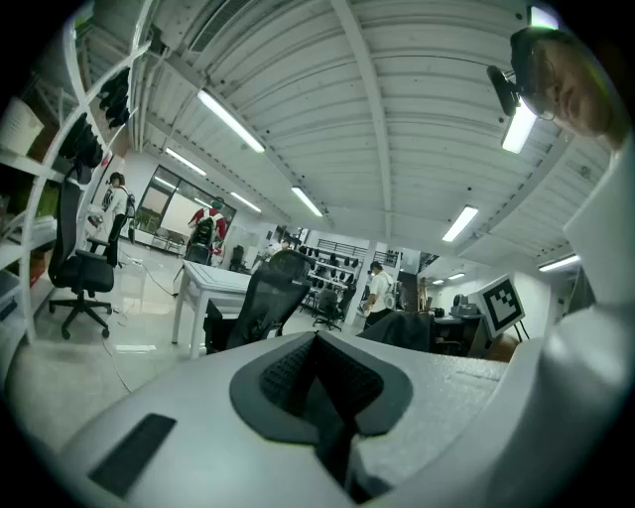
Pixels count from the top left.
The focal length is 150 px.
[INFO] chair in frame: Yes
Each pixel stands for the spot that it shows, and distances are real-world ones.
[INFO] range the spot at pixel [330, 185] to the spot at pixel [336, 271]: 7.8 ft
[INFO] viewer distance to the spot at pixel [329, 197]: 11.9 ft
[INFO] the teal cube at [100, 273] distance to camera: No teal cube visible
